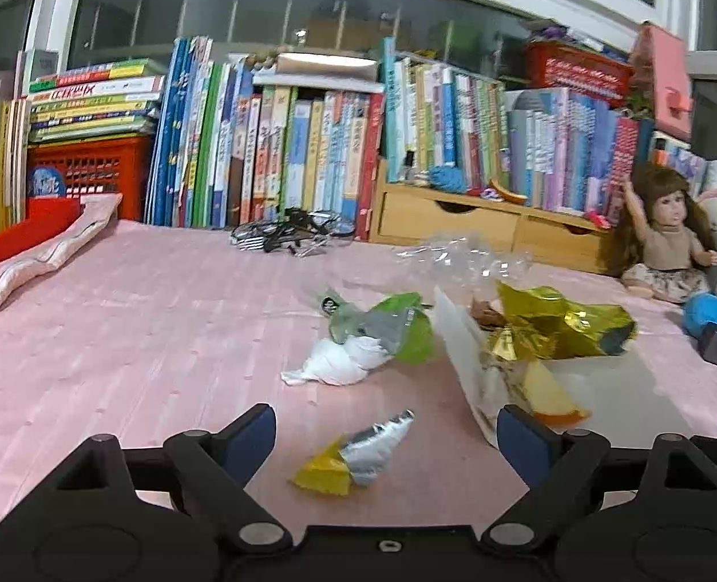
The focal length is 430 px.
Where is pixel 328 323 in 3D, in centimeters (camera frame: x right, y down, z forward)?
(-2.6, 2.8, 36.2)

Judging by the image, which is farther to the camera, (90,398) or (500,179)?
(500,179)

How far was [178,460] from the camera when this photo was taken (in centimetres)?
8.1

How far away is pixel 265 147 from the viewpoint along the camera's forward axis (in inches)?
25.06

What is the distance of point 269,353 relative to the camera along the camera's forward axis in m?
0.310

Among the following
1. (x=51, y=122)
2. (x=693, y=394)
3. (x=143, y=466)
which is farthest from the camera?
(x=51, y=122)

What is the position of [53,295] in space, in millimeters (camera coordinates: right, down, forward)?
(-296, 1, 337)

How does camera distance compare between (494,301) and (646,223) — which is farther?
(646,223)

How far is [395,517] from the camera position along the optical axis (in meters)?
0.185

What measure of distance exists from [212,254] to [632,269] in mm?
662

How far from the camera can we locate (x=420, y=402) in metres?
0.276

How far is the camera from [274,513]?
0.584ft

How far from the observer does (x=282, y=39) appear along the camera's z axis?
802mm

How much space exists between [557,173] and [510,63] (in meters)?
0.363

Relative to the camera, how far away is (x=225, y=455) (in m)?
0.101

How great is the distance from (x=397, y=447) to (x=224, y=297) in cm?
23.1

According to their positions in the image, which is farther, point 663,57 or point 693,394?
point 663,57

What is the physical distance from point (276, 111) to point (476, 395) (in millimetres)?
537

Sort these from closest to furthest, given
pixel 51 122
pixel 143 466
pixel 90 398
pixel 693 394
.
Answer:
1. pixel 143 466
2. pixel 90 398
3. pixel 693 394
4. pixel 51 122

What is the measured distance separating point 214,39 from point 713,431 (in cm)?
106.0

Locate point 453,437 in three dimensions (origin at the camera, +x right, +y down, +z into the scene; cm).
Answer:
(5.7, 8.9, 24.6)

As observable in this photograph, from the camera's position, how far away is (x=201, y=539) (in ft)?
0.179

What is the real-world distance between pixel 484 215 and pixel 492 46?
47.2 centimetres
